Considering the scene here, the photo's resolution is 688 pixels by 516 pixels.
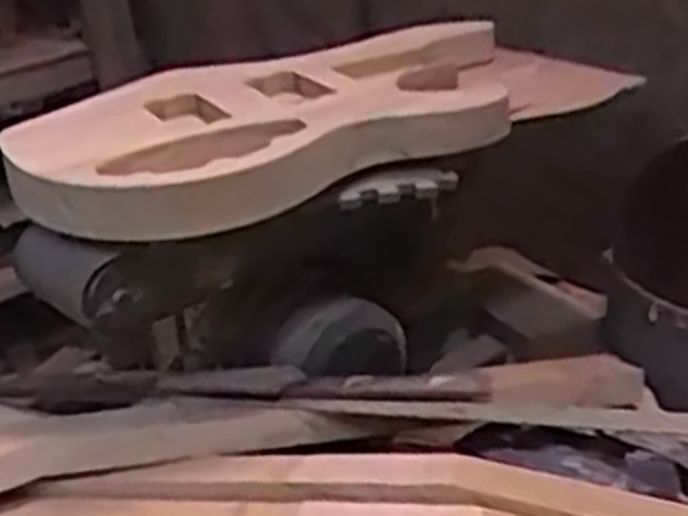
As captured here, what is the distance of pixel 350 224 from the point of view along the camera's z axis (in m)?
0.843

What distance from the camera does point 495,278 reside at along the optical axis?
120.3cm

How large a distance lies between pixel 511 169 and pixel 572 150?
0.151 m

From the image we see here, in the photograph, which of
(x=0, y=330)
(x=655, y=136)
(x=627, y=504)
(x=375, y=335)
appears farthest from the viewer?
(x=0, y=330)

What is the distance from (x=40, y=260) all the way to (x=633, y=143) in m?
0.590

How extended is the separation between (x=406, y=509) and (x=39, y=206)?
0.348m

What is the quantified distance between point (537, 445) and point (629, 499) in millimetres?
175

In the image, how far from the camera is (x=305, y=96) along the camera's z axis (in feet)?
3.029

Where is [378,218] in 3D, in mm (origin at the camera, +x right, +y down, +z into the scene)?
(27, -31, 843)

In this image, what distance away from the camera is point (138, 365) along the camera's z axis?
93.1 cm

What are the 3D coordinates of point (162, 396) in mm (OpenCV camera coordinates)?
(-149, 114, 873)

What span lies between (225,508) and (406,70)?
16.81 inches

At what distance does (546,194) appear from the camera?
128.7 centimetres

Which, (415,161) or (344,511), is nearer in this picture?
(344,511)

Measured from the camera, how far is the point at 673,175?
106.6cm

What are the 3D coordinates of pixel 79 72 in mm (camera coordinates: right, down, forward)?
(-486, -341, 1951)

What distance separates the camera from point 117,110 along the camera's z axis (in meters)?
0.900

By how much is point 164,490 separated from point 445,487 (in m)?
0.206

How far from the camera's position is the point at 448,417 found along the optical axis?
82.7cm

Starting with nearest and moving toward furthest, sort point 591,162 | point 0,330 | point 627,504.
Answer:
point 627,504
point 591,162
point 0,330

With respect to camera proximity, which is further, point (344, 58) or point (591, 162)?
point (591, 162)

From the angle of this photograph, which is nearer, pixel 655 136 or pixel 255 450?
pixel 255 450

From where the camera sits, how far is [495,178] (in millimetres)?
1343
